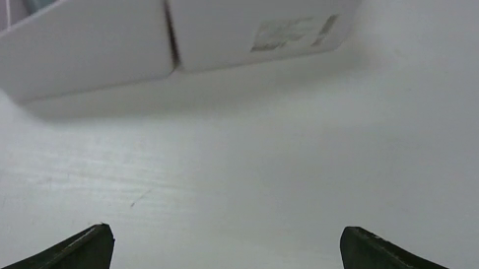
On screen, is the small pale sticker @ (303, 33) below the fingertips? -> No.
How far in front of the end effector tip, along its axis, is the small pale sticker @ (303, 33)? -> The small pale sticker @ (303, 33): 0.207 metres.
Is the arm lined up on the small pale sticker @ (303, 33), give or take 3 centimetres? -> No
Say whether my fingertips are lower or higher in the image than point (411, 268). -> In the image, the fingertips appear higher than point (411, 268).
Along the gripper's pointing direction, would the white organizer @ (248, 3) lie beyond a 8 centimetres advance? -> Yes
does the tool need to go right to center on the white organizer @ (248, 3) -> Yes
